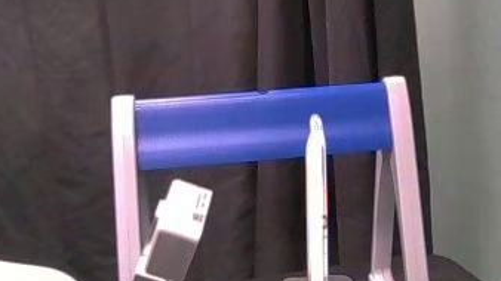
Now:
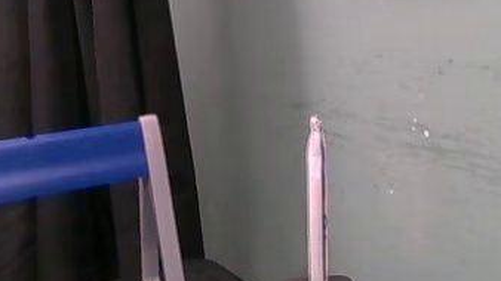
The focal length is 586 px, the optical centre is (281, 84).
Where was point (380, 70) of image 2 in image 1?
out of view
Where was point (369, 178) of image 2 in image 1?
out of view
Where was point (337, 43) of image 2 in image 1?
out of view
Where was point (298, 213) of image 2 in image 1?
out of view
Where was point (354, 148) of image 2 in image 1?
out of view
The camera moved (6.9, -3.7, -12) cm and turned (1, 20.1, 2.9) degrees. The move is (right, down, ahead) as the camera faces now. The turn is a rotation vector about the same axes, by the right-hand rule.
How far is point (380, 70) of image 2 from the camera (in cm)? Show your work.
Match in image 1: out of view, so can't triangulate
Depth ≈ 96.9 cm
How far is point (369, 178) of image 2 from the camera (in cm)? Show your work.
Match in image 1: out of view, so can't triangulate
Depth ≈ 102.6 cm
